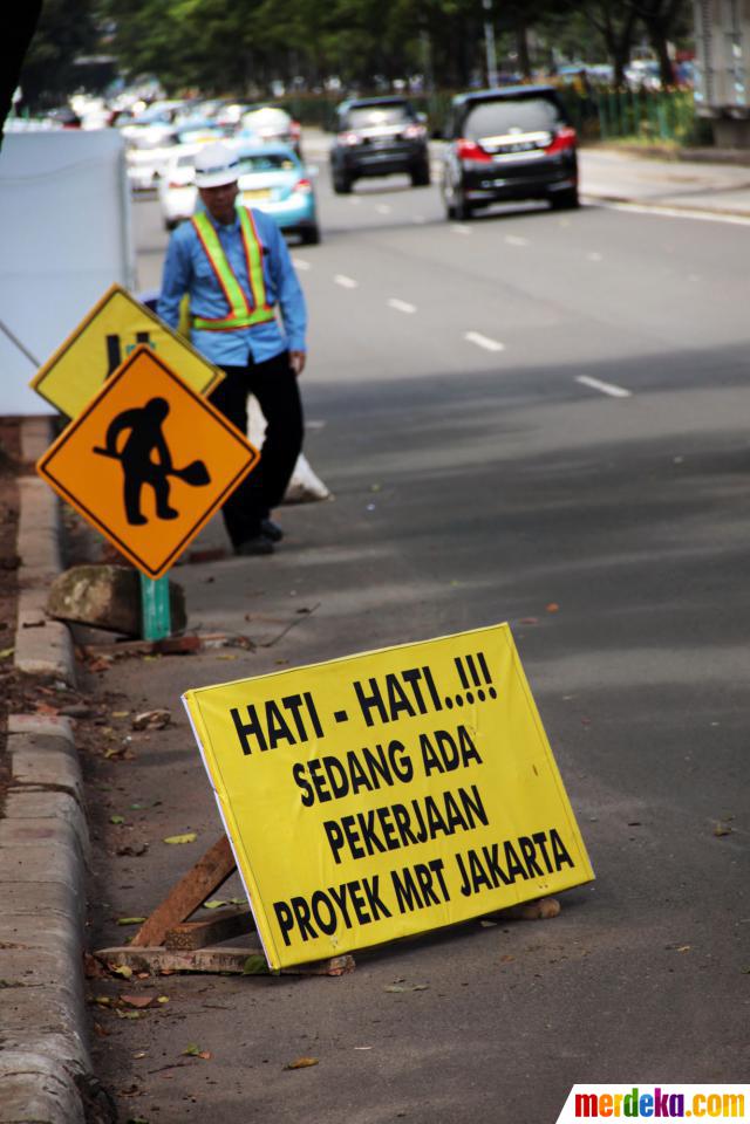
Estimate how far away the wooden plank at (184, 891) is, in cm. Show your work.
Opposite edges: (229, 844), (133, 947)
True span: about 34.7 cm
Span in the image = sqrt((229 - 133)^2 + (947 - 844)^2) = 141 px
Focal length: about 4440 px
Distance from the camera = focal length * true span / span in the image = 4440 * 34.7 / 141 = 1092.7 cm
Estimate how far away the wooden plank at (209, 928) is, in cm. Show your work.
Opposite edges: (163, 945), (254, 924)
True span: about 23.2 cm
Span in the image = sqrt((254 - 163)^2 + (945 - 924)^2) = 93 px
Distance from the camera = focal length * true span / span in the image = 4440 * 23.2 / 93 = 1107.6 cm
